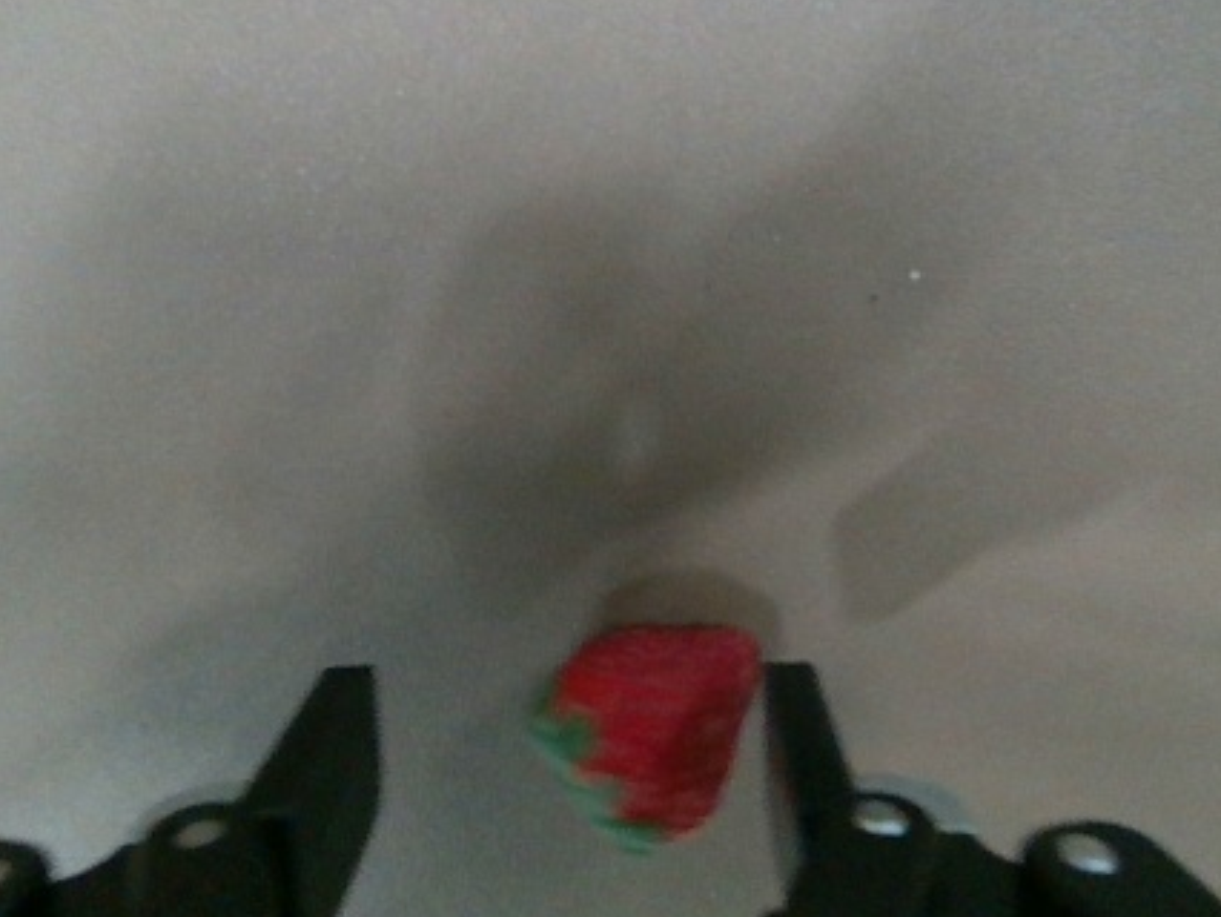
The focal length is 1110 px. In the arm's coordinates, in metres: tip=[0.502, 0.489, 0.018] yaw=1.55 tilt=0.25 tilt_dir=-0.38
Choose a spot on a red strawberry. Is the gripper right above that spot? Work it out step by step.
Red strawberry: pixel (640, 717)
Where the gripper would land: (572, 697)
Gap right in the image ~ 0.010 m
Gap up in the image ~ -0.001 m
Image right, in the arm's axes = (cos(yaw), sin(yaw)) = (cos(1.55), sin(1.55)) = (0.021, 1.000)
Image up, in the arm's axes = (-sin(yaw), cos(yaw)) = (-1.000, 0.021)
Move = gap right * image right + gap up * image up = 0.010 * (0.021, 1.000) + (-0.001) * (-1.000, 0.021) = (0.001, 0.010) m
Goal = tip + move = (0.502, 0.489) + (0.001, 0.010) = (0.503, 0.499) m
Distance to move = sqrt(0.001**2 + 0.010**2) = 0.010 m
Lined up (within 0.02 m)? 0.010 < 0.02, so yes
